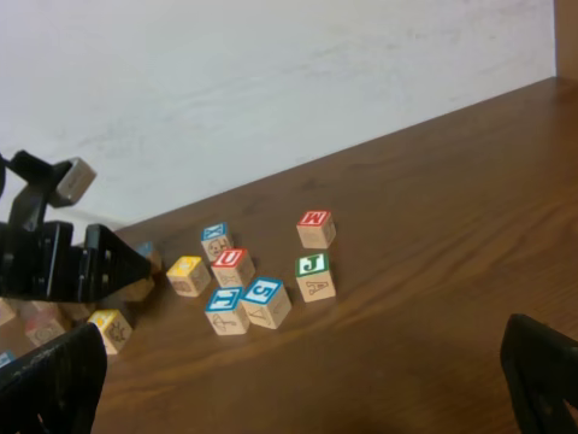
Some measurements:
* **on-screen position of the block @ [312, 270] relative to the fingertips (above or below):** above
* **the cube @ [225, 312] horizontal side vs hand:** left
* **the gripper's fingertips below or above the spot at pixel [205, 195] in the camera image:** below
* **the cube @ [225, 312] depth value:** 0.335 m
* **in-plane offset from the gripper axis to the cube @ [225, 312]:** left by 0.062 m, down by 0.144 m
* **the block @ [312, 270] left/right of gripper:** right
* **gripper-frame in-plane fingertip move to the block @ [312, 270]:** right by 0.013 m, down by 0.117 m
